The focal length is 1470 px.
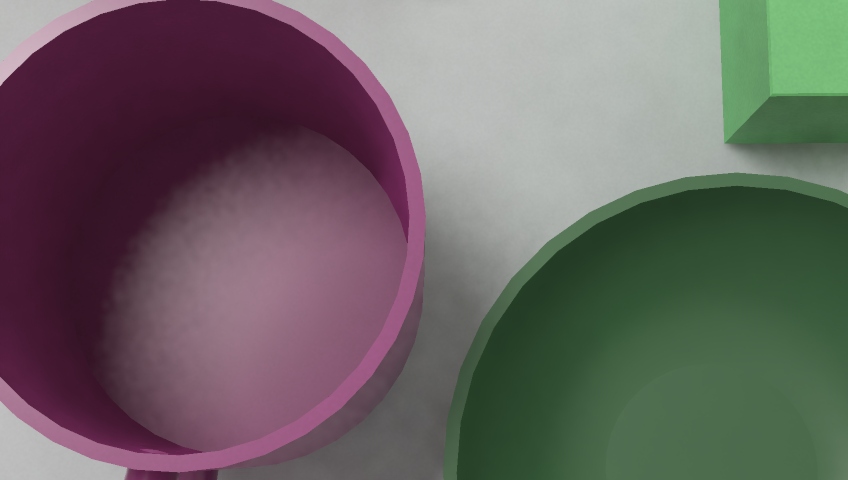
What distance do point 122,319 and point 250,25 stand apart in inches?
4.14

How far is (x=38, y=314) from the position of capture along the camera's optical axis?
0.327 meters

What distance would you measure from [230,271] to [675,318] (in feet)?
0.362

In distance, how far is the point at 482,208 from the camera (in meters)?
0.370

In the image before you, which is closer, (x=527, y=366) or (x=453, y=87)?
(x=527, y=366)

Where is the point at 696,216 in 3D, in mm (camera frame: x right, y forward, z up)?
(63, 340, 5)

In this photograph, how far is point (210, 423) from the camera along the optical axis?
35.8cm

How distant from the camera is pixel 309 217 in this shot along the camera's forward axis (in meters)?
0.365

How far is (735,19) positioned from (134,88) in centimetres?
14.6

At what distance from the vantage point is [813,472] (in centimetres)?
35.7

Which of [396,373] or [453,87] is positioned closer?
[396,373]

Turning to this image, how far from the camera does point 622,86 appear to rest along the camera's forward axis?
1.230 feet

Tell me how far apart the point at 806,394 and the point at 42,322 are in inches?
7.20

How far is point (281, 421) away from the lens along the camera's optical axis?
35.8 centimetres

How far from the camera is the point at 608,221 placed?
1.076 ft

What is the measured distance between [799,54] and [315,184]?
0.398 feet

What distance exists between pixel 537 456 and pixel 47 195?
130mm

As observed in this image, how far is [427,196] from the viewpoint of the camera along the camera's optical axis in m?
0.370

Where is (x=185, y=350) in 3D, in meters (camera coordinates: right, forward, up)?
(-0.059, 0.361, -0.027)

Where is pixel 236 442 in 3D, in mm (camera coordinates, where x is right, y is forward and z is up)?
(-46, 357, -49)
